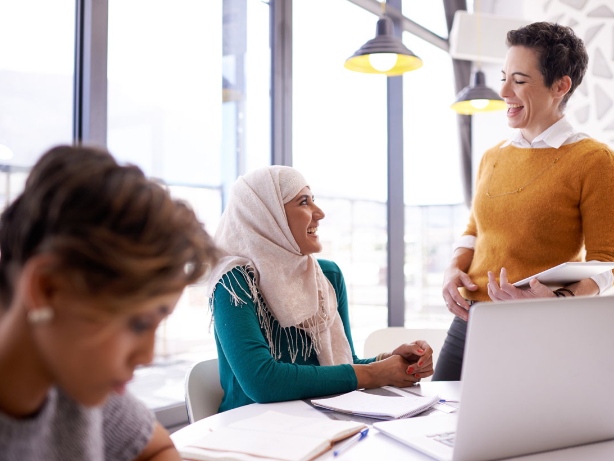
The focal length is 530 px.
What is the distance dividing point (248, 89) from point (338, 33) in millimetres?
1230

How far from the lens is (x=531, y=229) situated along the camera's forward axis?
1.54m

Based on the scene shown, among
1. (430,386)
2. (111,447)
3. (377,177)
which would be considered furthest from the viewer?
(377,177)

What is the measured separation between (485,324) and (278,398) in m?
0.65

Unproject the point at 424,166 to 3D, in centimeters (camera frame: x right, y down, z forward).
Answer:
(114, -62, 505)

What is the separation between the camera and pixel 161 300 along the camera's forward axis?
1.86 feet

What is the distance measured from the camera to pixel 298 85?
343 cm

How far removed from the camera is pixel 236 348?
4.24 feet

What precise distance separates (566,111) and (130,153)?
12.1 ft

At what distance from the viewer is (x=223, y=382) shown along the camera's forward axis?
1483mm

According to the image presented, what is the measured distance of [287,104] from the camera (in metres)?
3.10

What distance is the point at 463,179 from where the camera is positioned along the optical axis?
5138 millimetres

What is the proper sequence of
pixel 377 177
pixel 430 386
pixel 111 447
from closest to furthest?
pixel 111 447
pixel 430 386
pixel 377 177

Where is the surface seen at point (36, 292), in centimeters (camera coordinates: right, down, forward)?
(-26, 6, 51)

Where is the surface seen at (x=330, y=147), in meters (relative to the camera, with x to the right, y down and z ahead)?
(0.17, -0.60, 3.80)

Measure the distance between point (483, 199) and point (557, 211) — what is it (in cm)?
25

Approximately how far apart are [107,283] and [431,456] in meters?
0.60

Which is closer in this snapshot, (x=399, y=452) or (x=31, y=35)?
(x=399, y=452)

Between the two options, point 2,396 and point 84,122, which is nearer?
point 2,396

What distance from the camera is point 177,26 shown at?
2.64 m

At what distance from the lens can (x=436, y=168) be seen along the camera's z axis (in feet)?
17.0

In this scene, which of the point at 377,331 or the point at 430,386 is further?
the point at 377,331

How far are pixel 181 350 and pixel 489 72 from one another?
4231 mm
